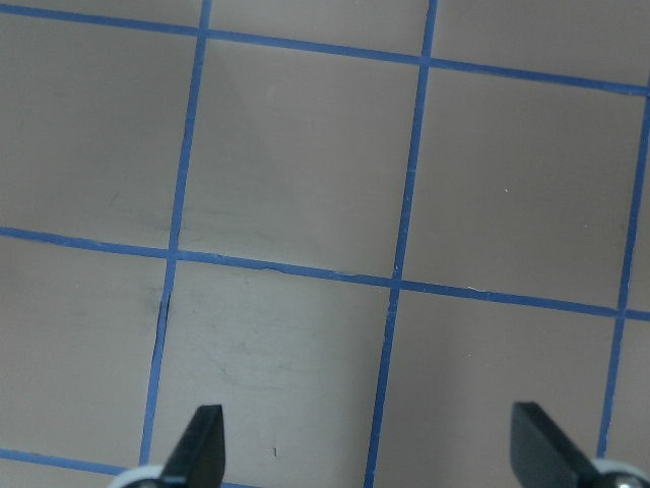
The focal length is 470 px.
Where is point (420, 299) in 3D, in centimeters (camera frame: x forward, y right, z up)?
(49.9, 9.7, -6.0)

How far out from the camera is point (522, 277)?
499 millimetres

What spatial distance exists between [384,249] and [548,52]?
274 millimetres

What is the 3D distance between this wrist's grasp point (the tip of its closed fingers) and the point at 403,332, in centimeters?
34.7

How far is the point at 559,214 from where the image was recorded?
0.50 meters

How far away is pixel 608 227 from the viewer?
19.63 inches

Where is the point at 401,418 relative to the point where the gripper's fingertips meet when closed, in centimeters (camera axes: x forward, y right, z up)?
(33.7, 6.5, -12.7)

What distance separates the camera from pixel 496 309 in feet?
1.64

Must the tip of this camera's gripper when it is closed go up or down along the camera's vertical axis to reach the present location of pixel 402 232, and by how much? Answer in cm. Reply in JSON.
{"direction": "up", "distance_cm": 7.0}

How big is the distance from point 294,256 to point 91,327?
0.23m

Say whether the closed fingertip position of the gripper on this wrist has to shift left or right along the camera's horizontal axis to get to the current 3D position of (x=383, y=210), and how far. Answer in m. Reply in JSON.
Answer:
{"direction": "right", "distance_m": 0.046}

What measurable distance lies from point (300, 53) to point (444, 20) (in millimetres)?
158

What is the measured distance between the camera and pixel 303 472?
498 mm

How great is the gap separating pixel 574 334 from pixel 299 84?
1.298ft

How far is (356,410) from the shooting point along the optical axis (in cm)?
49.8

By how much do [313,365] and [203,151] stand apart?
0.26 meters

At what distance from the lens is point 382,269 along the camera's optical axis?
500 mm

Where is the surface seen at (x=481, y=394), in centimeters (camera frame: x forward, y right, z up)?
(49.8, 16.1, -16.1)

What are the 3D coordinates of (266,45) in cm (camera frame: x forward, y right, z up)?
(50.3, -6.7, 21.2)

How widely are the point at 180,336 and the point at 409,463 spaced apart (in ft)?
0.91

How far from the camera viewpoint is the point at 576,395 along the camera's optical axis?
497 mm

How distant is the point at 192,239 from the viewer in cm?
50.2
